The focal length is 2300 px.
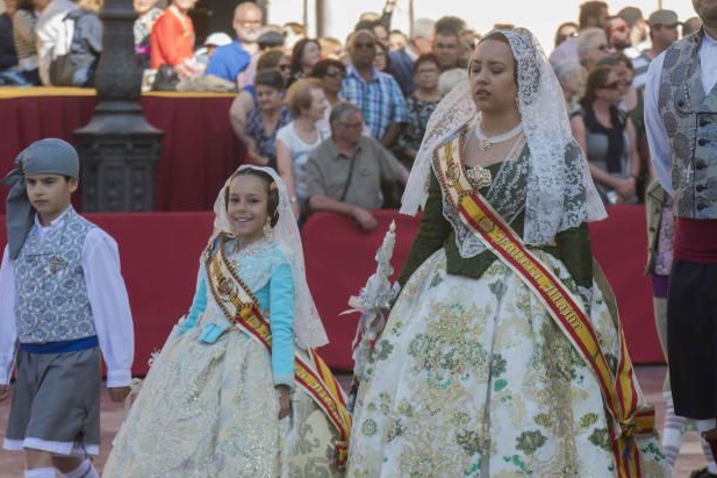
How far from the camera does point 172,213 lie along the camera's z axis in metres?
13.5

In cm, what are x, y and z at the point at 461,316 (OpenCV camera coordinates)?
(31, 24, 701)

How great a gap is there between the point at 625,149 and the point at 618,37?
4281mm

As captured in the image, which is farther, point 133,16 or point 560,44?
point 560,44

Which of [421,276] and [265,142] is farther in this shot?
[265,142]

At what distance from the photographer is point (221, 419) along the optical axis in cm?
735

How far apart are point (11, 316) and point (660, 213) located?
2.70 metres

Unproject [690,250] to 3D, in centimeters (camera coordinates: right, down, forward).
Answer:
(101, 4, 697)

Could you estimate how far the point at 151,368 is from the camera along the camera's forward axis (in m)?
7.71

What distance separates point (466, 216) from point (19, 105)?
7.90m

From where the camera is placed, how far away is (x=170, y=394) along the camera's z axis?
7440 mm

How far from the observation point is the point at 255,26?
18094mm

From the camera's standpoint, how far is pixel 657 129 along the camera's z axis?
7162 mm

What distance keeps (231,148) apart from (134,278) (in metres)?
2.28

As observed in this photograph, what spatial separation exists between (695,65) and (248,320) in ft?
5.57

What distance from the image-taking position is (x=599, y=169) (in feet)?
45.5

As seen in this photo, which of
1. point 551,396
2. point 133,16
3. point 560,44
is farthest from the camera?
point 560,44

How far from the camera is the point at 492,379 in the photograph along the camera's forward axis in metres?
6.92

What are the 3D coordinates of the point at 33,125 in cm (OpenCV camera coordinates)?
(-205, -72, 1462)

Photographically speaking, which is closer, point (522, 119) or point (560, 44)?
point (522, 119)

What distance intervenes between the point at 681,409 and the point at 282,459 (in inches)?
50.2

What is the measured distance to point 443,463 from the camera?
6879mm

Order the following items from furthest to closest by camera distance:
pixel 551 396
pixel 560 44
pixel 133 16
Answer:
pixel 560 44
pixel 133 16
pixel 551 396
